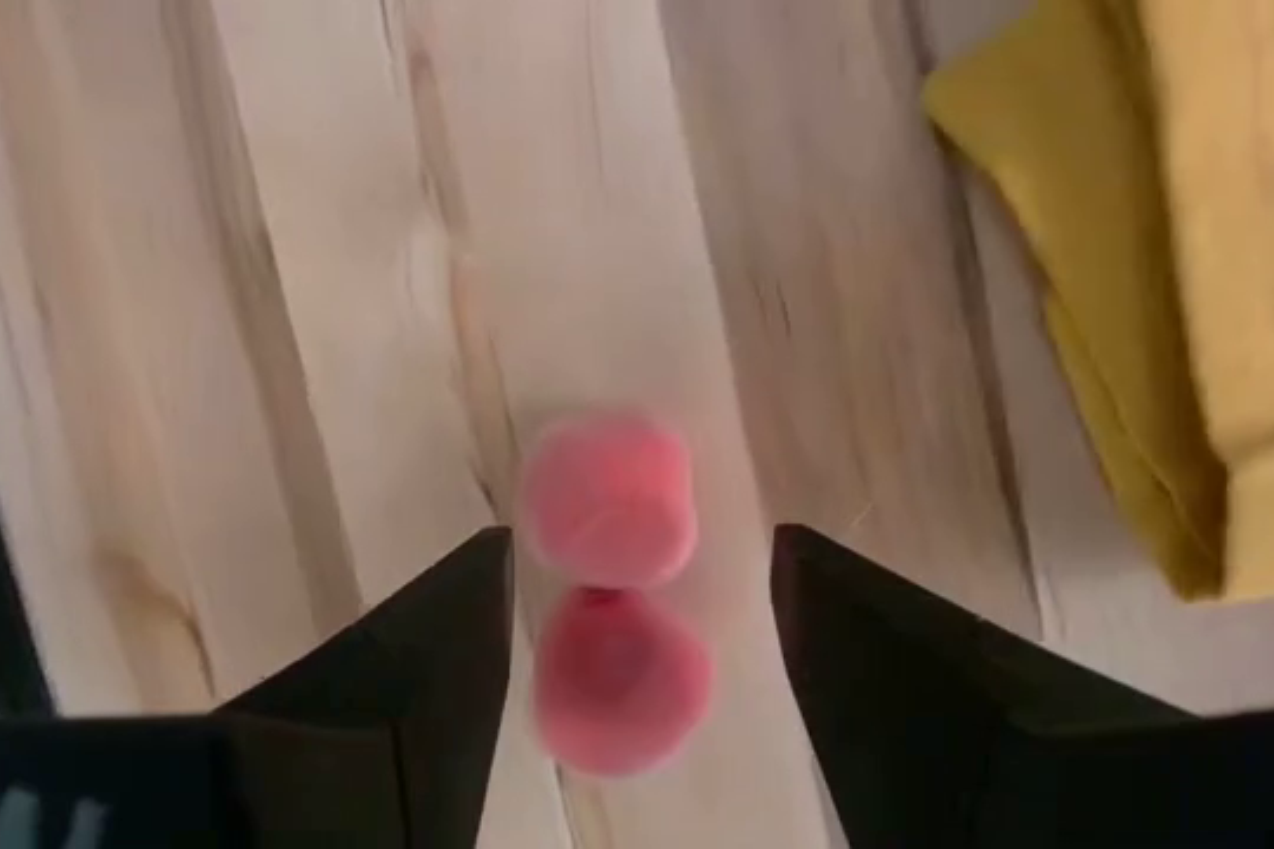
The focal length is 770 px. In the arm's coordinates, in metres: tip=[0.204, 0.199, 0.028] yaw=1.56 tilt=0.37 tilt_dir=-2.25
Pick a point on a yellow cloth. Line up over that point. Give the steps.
Yellow cloth: pixel (1041, 107)
Where the gripper would land: (680, 522)
Gap right in the image ≈ 0.052 m
Gap up in the image ≈ 0.066 m
Image right, in the arm's axes = (cos(yaw), sin(yaw)) = (cos(1.56), sin(1.56)) = (0.011, 1.000)
Image up, in the arm's axes = (-sin(yaw), cos(yaw)) = (-1.000, 0.011)
Move = gap right × image right + gap up × image up = 0.052 × (0.011, 1.000) + 0.066 × (-1.000, 0.011) = (-0.065, 0.053) m
New position = tip + move = (0.204, 0.199) + (-0.065, 0.053) = (0.139, 0.252) m
Length of the move = √((-0.065)² + 0.053²) = 0.084 m
Lined up to begin with (within 0.02 m)? 0.084 ≥ 0.02, so no
